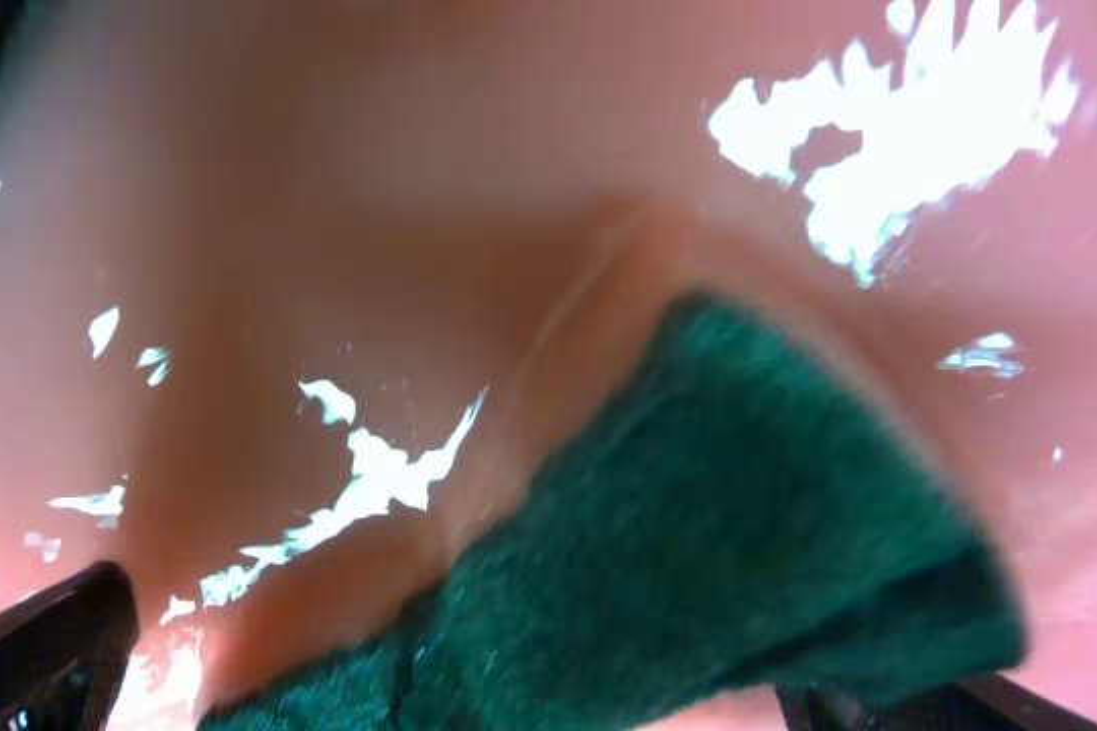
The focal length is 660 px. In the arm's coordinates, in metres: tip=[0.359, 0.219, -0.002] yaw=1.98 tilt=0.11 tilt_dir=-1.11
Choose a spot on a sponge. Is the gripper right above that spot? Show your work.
Sponge: at (738, 549)
Going straight down, the gripper lands at: (446, 600)
Gap right in the image ≈ 0.037 m
Gap up in the image ≈ 0.015 m
Image right, in the arm's axes = (cos(yaw), sin(yaw)) = (cos(1.98), sin(1.98)) = (-0.398, 0.917)
Image up, in the arm's axes = (-sin(yaw), cos(yaw)) = (-0.917, -0.398)
Move = gap right × image right + gap up × image up = 0.037 × (-0.398, 0.917) + 0.015 × (-0.917, -0.398) = (-0.028, 0.028) m
Goal = tip + move = (0.359, 0.219) + (-0.028, 0.028) = (0.331, 0.247) m
Length of the move = √((-0.028)² + 0.028²) = 0.040 m
Lined up (within 0.02 m)? 0.040 ≥ 0.02, so no
